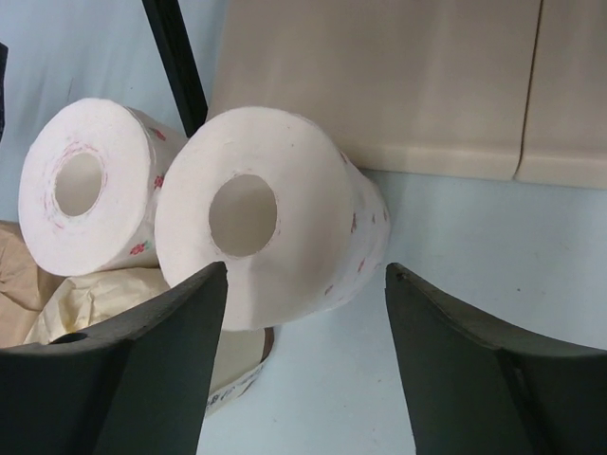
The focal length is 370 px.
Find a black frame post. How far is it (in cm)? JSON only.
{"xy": [175, 56], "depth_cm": 26.7}
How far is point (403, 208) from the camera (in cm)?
26.2
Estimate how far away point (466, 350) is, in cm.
7.5
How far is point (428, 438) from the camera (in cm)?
9.9
